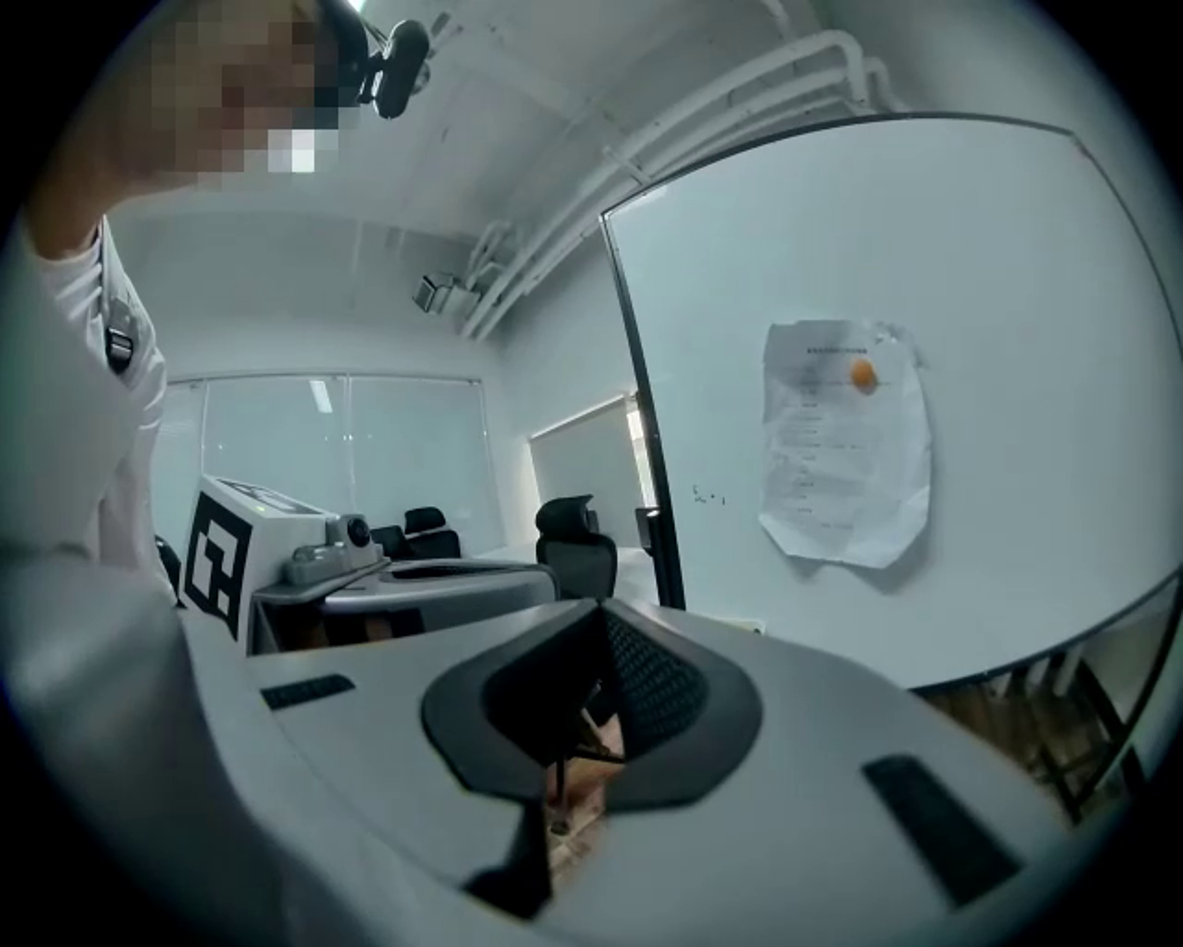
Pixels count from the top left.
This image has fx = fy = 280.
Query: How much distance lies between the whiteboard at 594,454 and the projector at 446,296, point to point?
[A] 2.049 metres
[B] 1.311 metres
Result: A
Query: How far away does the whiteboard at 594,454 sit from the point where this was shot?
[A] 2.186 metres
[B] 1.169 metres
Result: A
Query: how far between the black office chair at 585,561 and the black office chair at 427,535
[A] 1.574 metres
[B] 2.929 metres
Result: A
